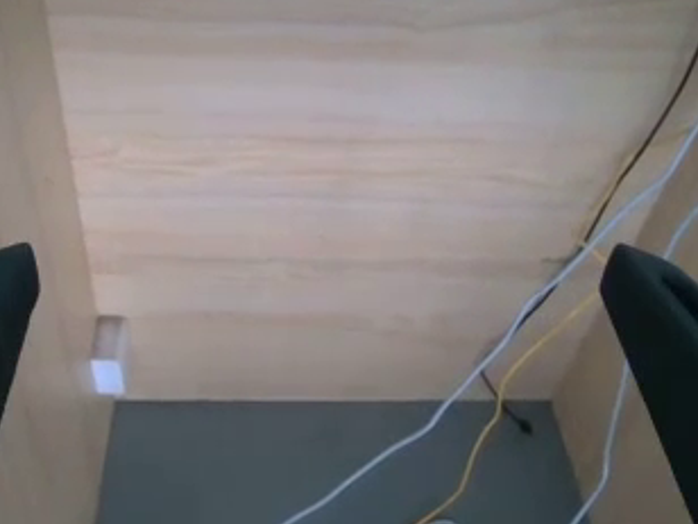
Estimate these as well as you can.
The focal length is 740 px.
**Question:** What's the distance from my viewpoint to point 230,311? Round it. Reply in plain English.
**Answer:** Roughly 106 centimeters.

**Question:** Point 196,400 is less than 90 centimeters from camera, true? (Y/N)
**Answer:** N

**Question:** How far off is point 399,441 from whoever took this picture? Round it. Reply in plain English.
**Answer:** Roughly 118 centimeters.

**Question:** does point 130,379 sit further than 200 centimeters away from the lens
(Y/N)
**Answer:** N

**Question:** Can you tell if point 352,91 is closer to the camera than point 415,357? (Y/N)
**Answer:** Y

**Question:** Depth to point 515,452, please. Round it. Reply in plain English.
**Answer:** It's roughly 120 centimeters from the lens.

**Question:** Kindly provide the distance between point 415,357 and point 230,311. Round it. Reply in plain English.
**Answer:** Around 31 centimeters.

